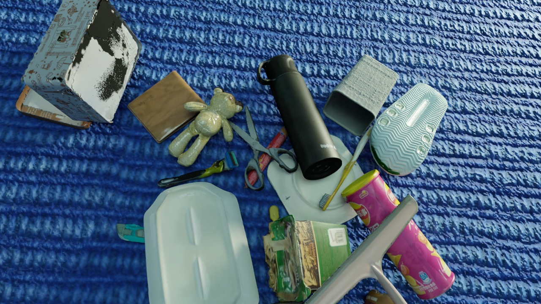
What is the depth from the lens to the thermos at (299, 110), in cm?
68.6
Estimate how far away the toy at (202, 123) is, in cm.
69.2
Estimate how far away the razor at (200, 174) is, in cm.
67.8
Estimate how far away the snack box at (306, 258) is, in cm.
59.5
